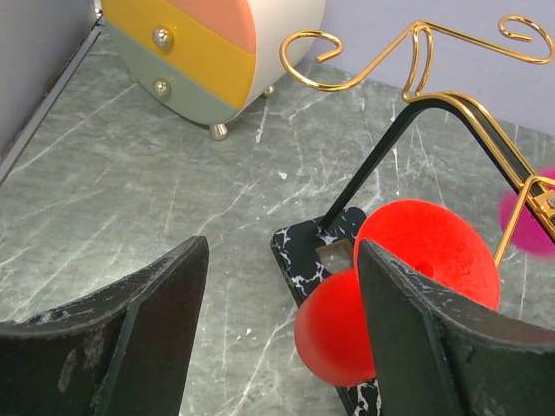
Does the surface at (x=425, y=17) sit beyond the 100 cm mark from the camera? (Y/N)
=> N
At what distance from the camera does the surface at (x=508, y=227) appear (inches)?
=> 8.7 in or so.
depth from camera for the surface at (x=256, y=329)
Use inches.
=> 17.3 in.
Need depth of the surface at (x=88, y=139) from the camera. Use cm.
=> Estimated at 50.9 cm.
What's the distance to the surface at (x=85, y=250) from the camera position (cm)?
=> Close to 43.7 cm.
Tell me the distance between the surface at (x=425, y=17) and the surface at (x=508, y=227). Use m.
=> Around 0.510 m.
